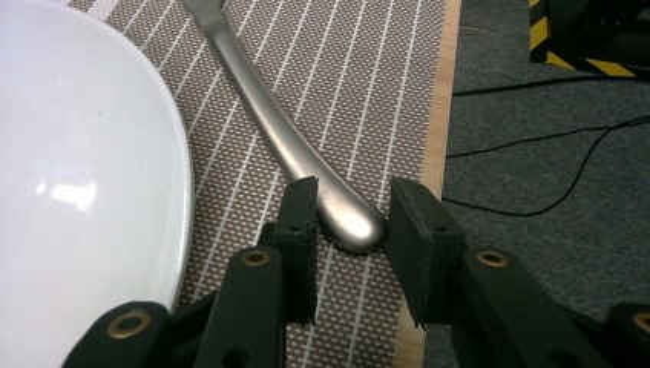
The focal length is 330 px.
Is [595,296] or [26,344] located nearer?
[26,344]

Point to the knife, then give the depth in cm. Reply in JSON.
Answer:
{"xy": [307, 144], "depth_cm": 11.6}

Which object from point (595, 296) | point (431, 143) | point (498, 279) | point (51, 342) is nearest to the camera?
point (498, 279)

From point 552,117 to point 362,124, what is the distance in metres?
0.93

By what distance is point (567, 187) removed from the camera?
0.77 metres

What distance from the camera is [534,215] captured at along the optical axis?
0.74m

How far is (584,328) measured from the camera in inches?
2.41

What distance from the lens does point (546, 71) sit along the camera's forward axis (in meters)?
0.90

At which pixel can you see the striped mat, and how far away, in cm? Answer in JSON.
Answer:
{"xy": [368, 92], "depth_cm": 13.8}

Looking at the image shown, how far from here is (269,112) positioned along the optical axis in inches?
5.01

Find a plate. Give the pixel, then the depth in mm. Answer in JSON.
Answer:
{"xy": [85, 167], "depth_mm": 118}

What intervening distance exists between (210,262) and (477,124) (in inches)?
33.87

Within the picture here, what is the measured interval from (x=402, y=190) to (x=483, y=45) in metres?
1.03

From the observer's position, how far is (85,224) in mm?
110

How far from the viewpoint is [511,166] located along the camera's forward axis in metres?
0.79

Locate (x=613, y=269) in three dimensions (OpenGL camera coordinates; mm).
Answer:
(616, -179, -698)

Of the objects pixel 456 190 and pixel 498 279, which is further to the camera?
pixel 456 190

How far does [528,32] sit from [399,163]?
3.579 ft

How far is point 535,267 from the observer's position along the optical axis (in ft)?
2.30

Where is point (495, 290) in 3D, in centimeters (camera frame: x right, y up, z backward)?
(3.1, -1.9, -6.0)
